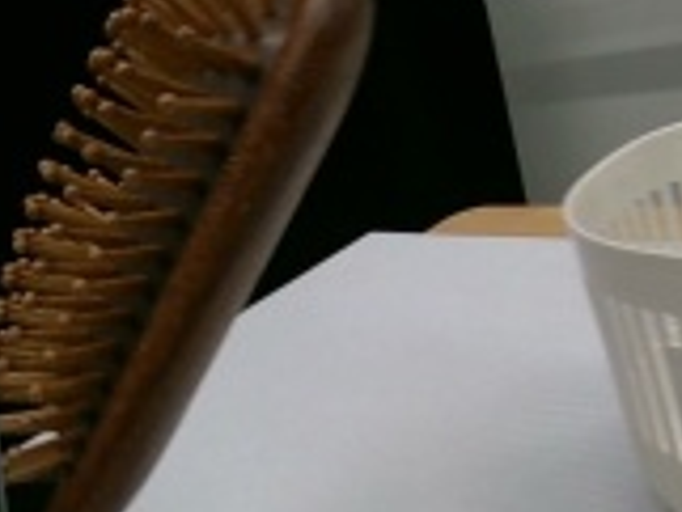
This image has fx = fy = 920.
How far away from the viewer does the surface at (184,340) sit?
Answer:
approx. 16 centimeters
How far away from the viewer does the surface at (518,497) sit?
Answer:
approx. 32 centimeters
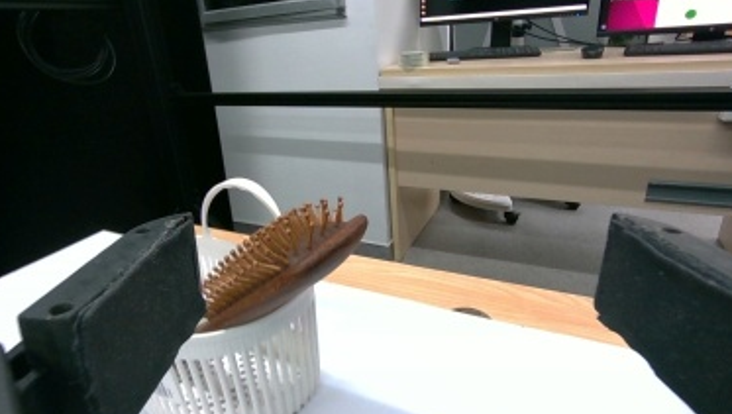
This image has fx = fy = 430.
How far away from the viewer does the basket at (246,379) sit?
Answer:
approx. 27 centimeters
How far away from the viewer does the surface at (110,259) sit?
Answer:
approx. 7 centimeters
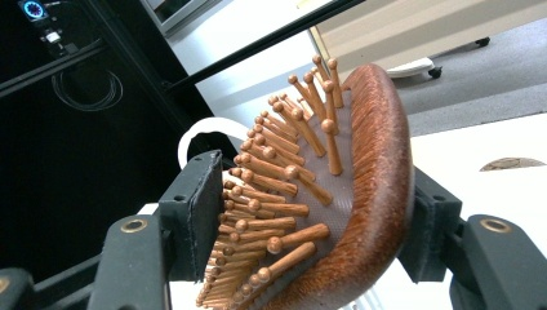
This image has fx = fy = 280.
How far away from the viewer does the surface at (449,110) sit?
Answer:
approx. 132 centimeters
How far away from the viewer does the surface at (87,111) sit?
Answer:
approx. 125 centimeters
